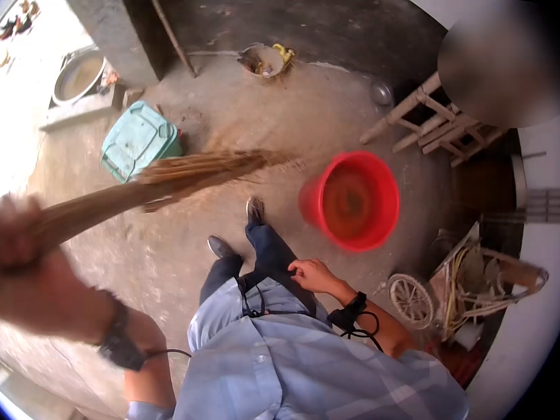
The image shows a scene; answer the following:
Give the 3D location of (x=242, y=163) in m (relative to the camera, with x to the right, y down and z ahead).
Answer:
(-0.081, -0.102, 0.459)

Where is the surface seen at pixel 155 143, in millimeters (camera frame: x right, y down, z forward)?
(-563, -305, 832)

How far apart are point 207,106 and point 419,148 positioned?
6.419 feet

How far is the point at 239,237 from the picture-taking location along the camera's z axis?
1388mm

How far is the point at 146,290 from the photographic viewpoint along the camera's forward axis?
1233 mm

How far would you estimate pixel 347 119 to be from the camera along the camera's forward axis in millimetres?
1579

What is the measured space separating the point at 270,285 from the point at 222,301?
0.121 metres

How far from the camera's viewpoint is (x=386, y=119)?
122.9cm

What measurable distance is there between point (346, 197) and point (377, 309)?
0.832 m

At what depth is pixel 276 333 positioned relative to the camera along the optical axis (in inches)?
11.73

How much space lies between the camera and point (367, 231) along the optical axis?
1154mm

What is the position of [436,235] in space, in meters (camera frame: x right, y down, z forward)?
(1.731, 0.296, 1.897)

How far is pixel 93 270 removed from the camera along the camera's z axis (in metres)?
1.141

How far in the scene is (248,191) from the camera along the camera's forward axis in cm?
140.7

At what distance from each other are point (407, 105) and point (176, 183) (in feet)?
4.329

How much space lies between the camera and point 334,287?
0.469 m

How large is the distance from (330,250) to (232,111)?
4.059 feet

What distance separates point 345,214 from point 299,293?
812 mm
